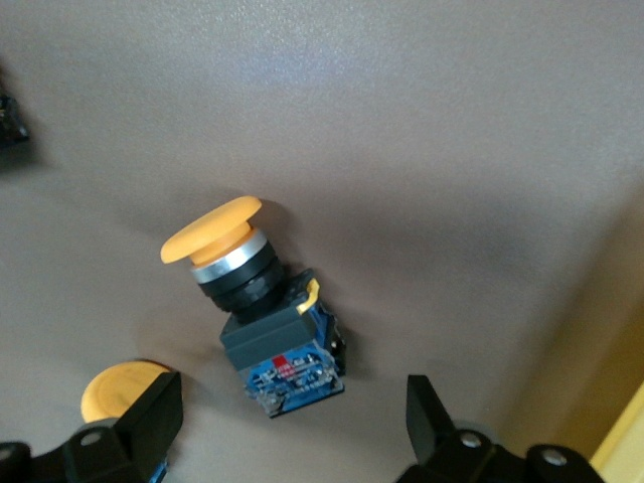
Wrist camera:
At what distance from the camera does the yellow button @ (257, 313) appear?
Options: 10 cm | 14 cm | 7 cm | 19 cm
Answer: 14 cm
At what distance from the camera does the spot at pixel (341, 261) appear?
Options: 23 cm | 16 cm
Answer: 16 cm
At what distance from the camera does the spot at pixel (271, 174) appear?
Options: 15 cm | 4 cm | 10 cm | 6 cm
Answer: 15 cm
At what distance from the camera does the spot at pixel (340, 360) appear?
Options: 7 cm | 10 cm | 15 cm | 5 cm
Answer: 15 cm
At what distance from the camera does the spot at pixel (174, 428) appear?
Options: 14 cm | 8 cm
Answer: 14 cm
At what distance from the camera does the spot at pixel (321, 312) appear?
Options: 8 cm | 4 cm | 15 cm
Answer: 15 cm
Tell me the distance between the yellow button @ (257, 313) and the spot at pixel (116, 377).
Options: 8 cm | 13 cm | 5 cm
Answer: 8 cm
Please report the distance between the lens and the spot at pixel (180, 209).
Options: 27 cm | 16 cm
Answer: 16 cm
